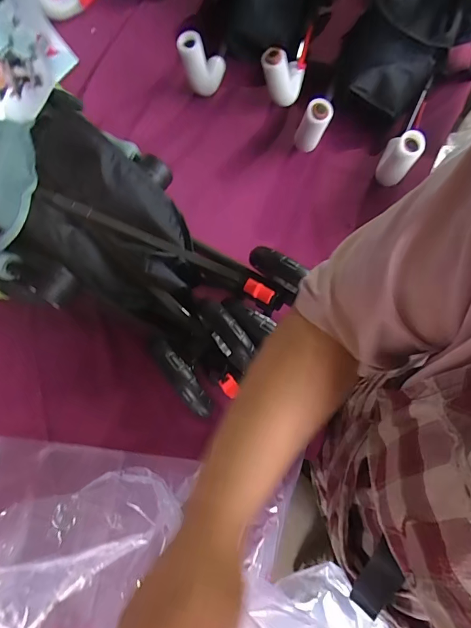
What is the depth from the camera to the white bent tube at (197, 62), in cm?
71.1
